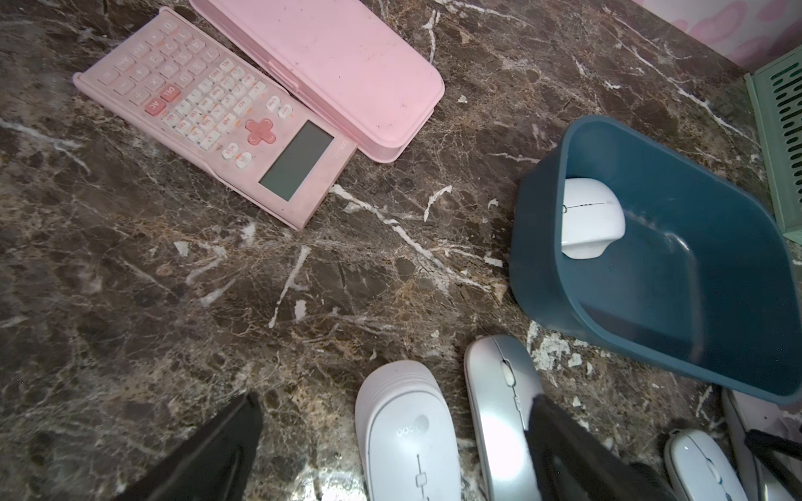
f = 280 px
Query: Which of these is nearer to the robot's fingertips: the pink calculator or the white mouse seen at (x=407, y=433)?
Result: Of the pink calculator and the white mouse seen at (x=407, y=433), the one closer to the gripper's fingertips is the white mouse.
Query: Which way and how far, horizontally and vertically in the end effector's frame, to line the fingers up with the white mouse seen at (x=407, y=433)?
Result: The alignment correction needed for the white mouse seen at (x=407, y=433) in gripper coordinates is 9 millimeters right and 76 millimeters down.
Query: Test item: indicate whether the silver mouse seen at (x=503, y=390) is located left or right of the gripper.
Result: To bring the tool in line with the silver mouse seen at (x=503, y=390), nudge it right.
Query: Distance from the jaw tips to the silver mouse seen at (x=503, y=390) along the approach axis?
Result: The forward offset of the silver mouse seen at (x=503, y=390) from the gripper's fingertips along the gripper's pointing direction is 69 millimeters.
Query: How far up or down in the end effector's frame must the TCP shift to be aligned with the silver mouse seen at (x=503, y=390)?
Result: The up/down offset of the silver mouse seen at (x=503, y=390) from the tool axis, in the gripper's frame, is 80 millimeters down.
